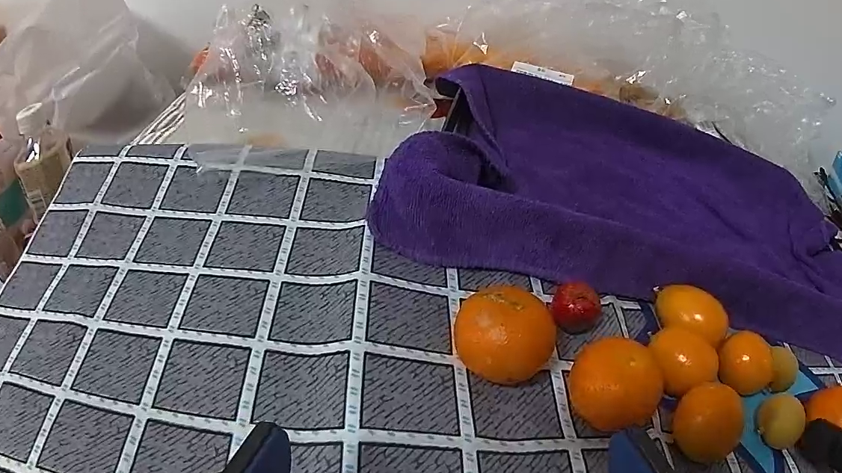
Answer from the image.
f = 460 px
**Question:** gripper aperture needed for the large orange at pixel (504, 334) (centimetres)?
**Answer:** About 4.0 cm

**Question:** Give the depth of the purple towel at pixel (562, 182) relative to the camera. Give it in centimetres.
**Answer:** About 29.2 cm

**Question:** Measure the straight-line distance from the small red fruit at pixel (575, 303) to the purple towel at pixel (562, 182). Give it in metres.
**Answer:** About 0.123 m

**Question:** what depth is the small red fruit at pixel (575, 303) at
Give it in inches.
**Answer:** About 7.9 in

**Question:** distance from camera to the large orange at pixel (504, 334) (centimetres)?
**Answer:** About 17.1 cm

